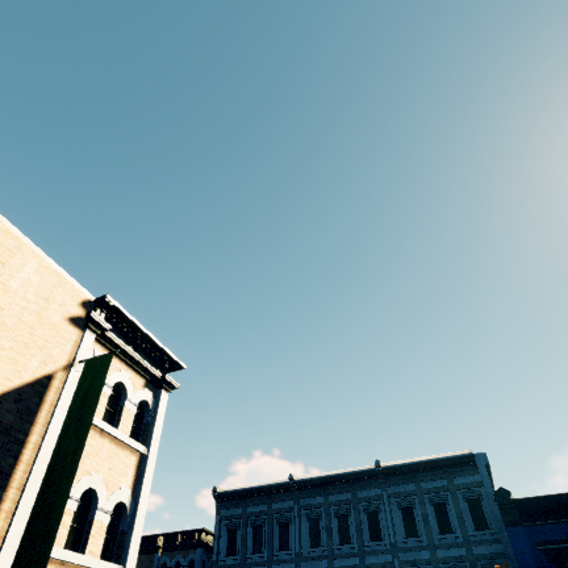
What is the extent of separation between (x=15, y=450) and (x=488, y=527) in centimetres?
2072

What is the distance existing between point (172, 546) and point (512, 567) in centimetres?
1869

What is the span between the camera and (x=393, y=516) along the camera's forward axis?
21.6 metres

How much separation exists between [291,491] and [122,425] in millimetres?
17025

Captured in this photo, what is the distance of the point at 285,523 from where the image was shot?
23.4m

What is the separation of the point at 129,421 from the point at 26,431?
2912 mm

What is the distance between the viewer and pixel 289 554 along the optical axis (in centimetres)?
2234

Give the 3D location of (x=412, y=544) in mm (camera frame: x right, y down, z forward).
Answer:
(6162, 12638, 20523)

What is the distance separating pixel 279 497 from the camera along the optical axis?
2428cm

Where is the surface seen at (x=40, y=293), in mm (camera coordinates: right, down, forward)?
(-5167, 216, 8772)

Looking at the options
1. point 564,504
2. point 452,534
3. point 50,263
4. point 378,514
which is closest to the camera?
point 50,263

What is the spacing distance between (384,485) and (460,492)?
3.73 metres

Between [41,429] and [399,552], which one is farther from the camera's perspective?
[399,552]

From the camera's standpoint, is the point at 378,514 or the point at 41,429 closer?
the point at 41,429

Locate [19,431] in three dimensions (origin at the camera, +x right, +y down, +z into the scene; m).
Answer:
(-4.80, 2.68, 7.50)

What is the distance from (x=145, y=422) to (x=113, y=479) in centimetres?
179

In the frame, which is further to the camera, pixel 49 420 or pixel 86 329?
pixel 86 329

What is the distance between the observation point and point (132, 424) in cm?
1038

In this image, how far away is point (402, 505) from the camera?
856 inches

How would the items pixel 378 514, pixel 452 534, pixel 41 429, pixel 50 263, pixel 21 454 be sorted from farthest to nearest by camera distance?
pixel 378 514 → pixel 452 534 → pixel 50 263 → pixel 41 429 → pixel 21 454

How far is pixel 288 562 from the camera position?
2198cm

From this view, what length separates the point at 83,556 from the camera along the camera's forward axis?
801cm

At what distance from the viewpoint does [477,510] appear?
20.4 metres
